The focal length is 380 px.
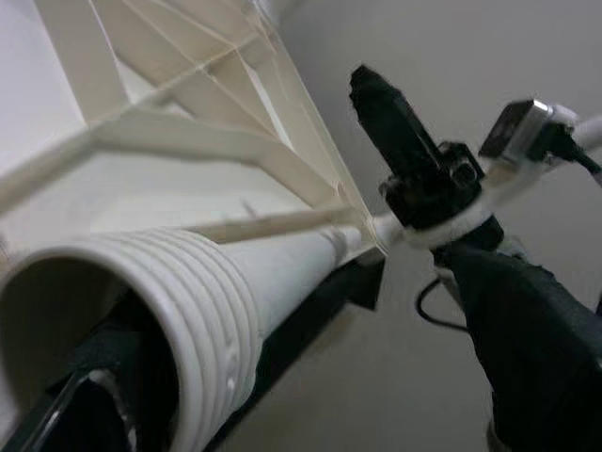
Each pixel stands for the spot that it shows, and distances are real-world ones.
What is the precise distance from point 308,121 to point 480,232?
288mm

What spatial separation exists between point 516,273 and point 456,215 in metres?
0.184

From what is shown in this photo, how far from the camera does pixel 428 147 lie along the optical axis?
0.226 m

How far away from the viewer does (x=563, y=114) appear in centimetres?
23.0

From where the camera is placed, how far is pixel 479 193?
25.6 centimetres

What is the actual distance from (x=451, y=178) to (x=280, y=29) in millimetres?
534

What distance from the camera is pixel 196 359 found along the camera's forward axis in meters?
0.062

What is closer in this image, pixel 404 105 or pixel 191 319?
pixel 191 319

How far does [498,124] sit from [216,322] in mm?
260

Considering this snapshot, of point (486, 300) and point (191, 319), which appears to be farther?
point (486, 300)

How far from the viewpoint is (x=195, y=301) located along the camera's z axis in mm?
66

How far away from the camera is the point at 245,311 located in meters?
0.079

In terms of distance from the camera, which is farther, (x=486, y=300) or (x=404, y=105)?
(x=404, y=105)

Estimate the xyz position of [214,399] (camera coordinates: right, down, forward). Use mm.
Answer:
(-15, 30, 65)

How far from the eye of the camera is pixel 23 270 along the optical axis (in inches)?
2.64

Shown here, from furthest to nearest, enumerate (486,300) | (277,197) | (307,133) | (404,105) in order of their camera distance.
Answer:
(307,133) > (277,197) > (404,105) > (486,300)

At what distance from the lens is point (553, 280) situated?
0.076 m

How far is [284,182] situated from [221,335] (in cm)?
30.8

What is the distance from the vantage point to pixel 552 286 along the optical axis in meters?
0.073

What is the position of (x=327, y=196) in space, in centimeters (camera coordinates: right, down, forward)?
(2.4, -3.0, 40.3)

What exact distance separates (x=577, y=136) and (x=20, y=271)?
28.2 centimetres

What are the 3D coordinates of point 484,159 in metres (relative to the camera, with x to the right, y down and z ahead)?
(0.125, -0.045, 0.264)

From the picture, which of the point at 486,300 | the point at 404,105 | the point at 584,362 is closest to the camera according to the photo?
the point at 584,362
